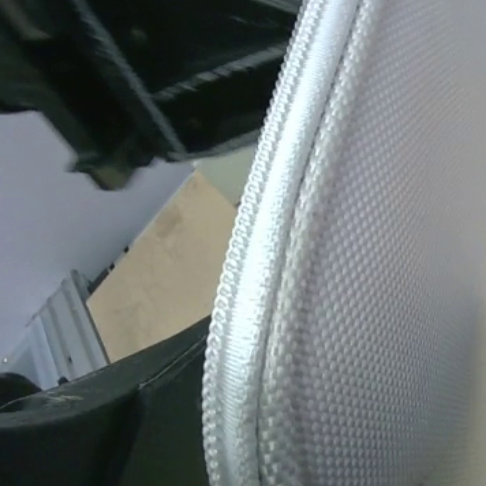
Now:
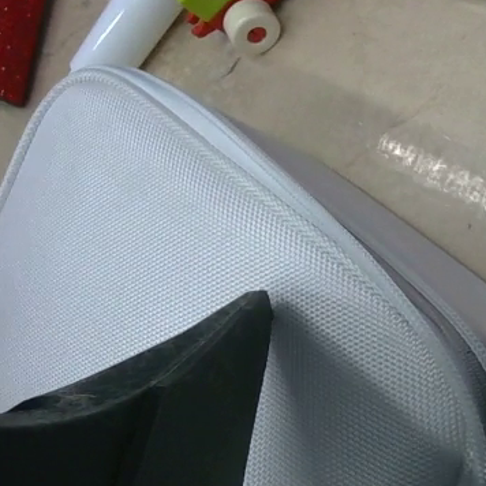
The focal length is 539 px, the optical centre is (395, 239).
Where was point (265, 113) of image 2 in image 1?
out of view
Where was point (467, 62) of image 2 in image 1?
out of view
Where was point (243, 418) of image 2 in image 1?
on the gripper
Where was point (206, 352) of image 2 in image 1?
on the gripper
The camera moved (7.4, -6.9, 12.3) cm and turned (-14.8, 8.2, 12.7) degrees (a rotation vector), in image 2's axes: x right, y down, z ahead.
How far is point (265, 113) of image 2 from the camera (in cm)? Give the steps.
Same point in image 1: out of view, so can't triangulate
Depth ≈ 28.5 cm
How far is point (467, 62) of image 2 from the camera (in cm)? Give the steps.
Same point in image 1: out of view, so can't triangulate
Depth ≈ 23.7 cm
